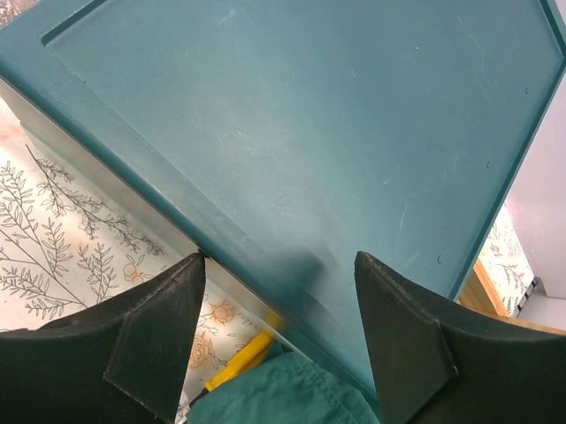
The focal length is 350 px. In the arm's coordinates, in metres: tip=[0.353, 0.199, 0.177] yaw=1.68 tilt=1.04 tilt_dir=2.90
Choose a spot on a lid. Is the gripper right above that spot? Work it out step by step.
Lid: at (325, 130)
Spot straight below the gripper: (273, 259)
Error right in the picture ≈ 0.029 m
Error up in the picture ≈ 0.063 m
Picture right, in the arm's axes = (cos(yaw), sin(yaw)) = (cos(1.68), sin(1.68)) = (-0.109, 0.994)
Picture up, in the arm's axes = (-sin(yaw), cos(yaw)) = (-0.994, -0.109)
Move = error right × picture right + error up × picture up = 0.029 × (-0.109, 0.994) + 0.063 × (-0.994, -0.109) = (-0.066, 0.022) m
Target = tip + move = (0.353, 0.199) + (-0.066, 0.022) = (0.287, 0.221) m
Distance to move = √((-0.066)² + 0.022²) = 0.070 m
Lined up (within 0.02 m)? 0.070 ≥ 0.02, so no
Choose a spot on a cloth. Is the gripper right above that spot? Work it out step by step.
Cloth: at (287, 389)
Spot straight below the gripper: (273, 259)
Error right in the picture ≈ 0.057 m
Error up in the picture ≈ -0.097 m
Picture right, in the arm's axes = (cos(yaw), sin(yaw)) = (cos(1.68), sin(1.68)) = (-0.109, 0.994)
Picture up, in the arm's axes = (-sin(yaw), cos(yaw)) = (-0.994, -0.109)
Move = error right × picture right + error up × picture up = 0.057 × (-0.109, 0.994) + (-0.097) × (-0.994, -0.109) = (0.090, 0.067) m
Target = tip + move = (0.353, 0.199) + (0.090, 0.067) = (0.443, 0.266) m
Distance to move = √(0.090² + 0.067²) = 0.112 m
Lined up (within 0.02 m)? 0.112 ≥ 0.02, so no
